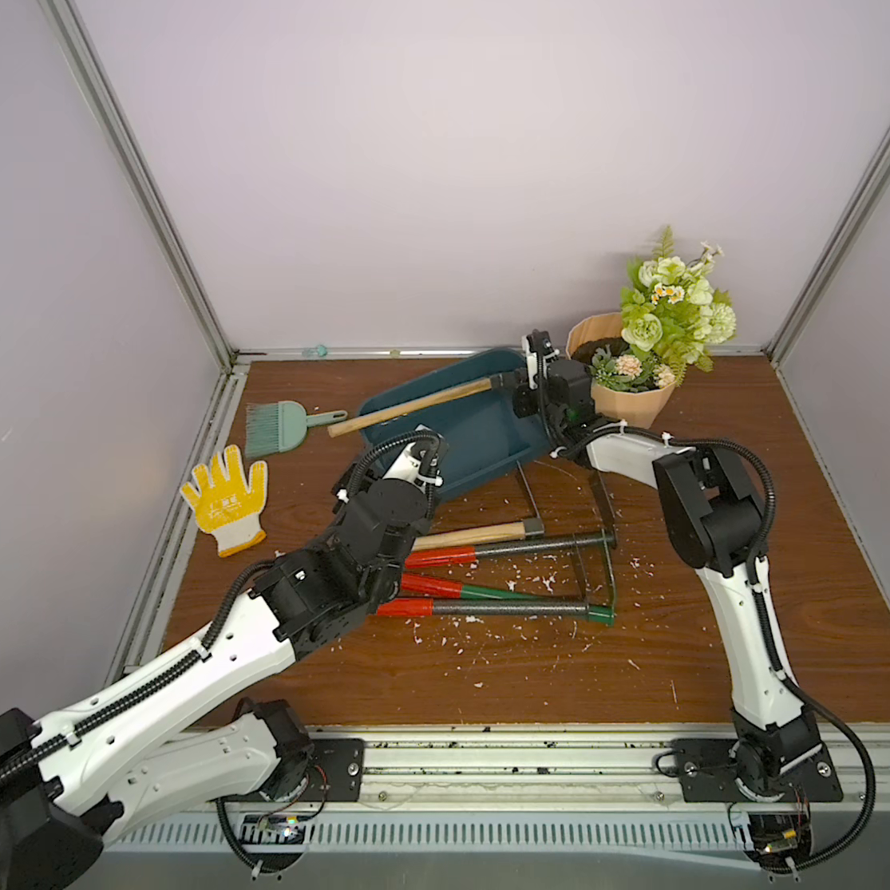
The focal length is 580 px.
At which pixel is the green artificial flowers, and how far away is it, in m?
(674, 322), 0.897 m
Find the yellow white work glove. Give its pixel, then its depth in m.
(229, 508), 1.004 m
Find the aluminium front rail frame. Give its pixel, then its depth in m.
(410, 773), 0.765 m
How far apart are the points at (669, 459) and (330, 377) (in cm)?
77.4
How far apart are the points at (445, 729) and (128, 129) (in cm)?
101.1
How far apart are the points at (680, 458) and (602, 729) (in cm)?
42.2
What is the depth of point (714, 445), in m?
0.652
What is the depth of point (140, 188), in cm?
94.4
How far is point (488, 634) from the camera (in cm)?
86.0
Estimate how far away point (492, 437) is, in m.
1.188
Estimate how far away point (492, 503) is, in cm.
100.7
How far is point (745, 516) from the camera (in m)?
0.626
